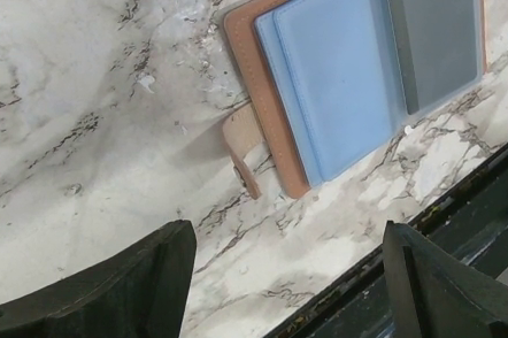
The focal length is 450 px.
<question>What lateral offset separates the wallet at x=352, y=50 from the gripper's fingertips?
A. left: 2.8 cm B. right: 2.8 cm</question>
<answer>B.</answer>
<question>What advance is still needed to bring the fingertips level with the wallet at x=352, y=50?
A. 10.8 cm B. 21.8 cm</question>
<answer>A.</answer>
